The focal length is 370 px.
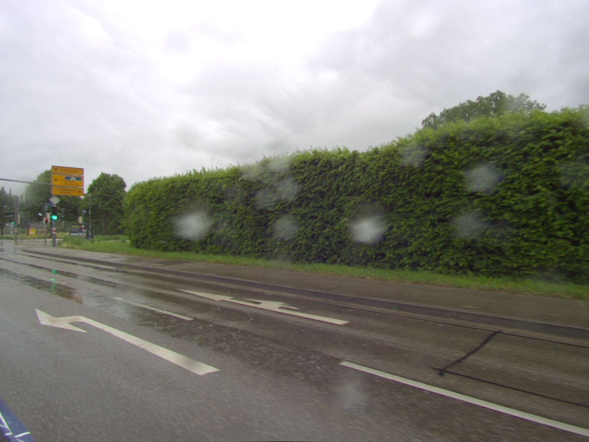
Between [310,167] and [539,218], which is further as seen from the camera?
[310,167]

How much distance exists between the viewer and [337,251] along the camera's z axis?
12.2 metres

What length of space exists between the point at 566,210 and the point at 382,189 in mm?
4387

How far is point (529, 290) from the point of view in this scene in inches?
303

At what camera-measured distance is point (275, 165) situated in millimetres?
13696

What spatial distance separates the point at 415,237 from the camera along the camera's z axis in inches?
411

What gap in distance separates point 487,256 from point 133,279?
18728 mm

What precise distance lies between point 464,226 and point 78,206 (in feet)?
244

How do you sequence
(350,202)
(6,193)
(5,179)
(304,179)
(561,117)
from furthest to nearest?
(6,193)
(5,179)
(304,179)
(350,202)
(561,117)

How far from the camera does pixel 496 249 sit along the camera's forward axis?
9.27 metres

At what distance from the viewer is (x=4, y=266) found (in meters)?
14.9

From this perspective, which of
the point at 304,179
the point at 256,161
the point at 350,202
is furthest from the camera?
the point at 256,161

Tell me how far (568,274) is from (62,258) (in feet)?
68.8

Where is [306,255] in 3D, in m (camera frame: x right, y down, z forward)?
(0.40, 1.15, 12.73)

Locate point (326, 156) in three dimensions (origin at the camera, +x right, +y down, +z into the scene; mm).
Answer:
(1072, -2117, 12454)

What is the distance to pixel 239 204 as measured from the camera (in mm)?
14970

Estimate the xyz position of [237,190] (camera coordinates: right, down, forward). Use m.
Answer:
(-2.27, -1.17, 14.65)

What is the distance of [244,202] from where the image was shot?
1473 cm

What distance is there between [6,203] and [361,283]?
75704mm

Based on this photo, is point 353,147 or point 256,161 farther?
point 256,161

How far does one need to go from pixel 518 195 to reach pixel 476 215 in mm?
1018

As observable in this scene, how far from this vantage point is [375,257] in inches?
449
